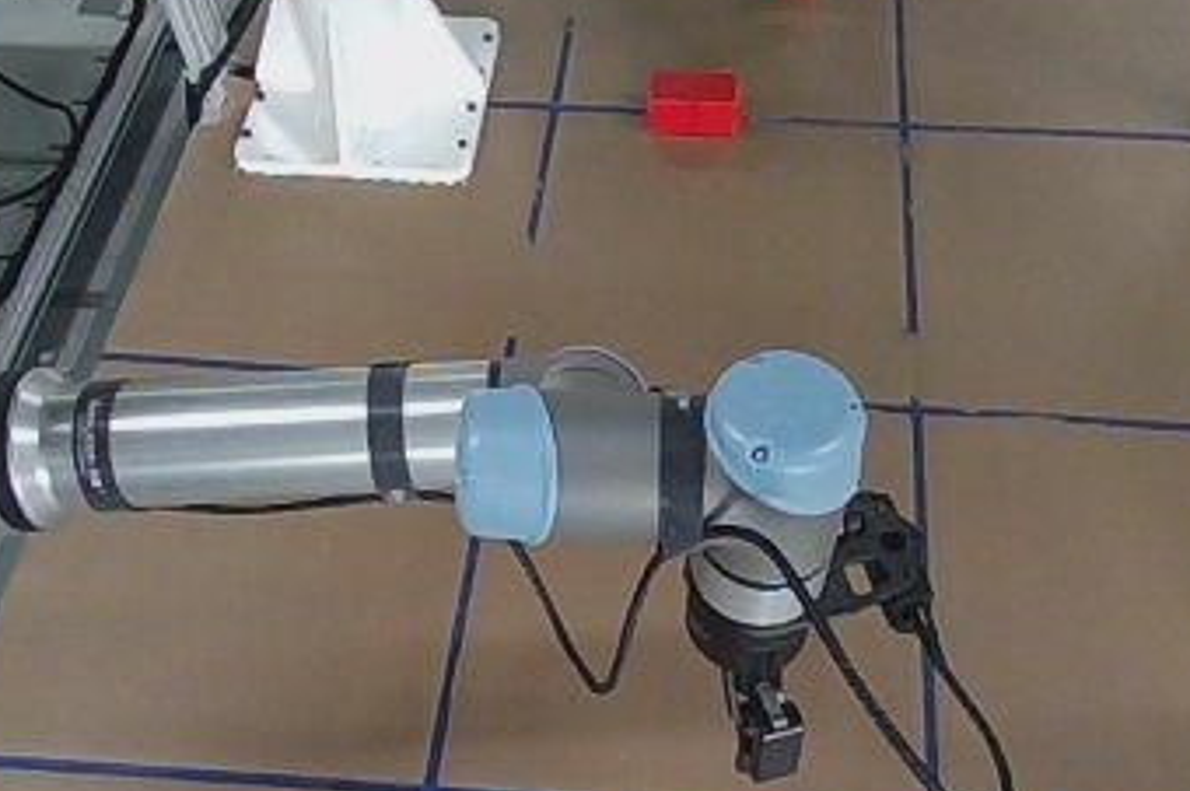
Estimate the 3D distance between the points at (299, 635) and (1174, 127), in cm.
108.8
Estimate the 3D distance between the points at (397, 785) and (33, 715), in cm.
31.0
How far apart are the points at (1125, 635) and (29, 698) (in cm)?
91.7
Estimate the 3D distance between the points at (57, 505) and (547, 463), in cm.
32.1
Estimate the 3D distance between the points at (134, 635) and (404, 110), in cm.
64.3
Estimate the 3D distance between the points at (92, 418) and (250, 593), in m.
0.429
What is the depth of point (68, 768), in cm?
103.6
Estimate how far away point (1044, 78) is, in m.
1.512
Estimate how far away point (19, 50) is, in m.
2.655
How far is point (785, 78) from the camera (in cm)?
151.1
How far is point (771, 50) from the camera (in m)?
1.540
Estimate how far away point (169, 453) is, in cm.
72.4
